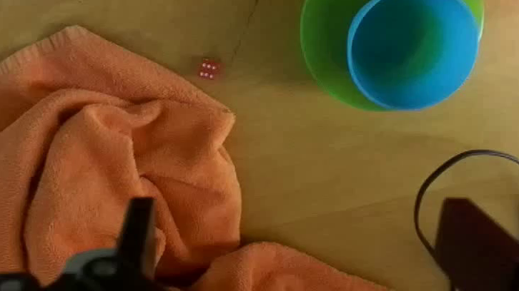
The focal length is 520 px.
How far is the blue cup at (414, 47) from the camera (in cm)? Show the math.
Physical span ≈ 9.0 cm
Edges: (347, 47), (477, 47)
Span in the image = 477 − 347 = 130 px
Distance = focal length × physical span / span in the image = 520 × 9.0 / 130 = 36.0 cm
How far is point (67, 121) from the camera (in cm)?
41.5
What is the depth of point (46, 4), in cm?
43.4
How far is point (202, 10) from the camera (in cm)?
41.6
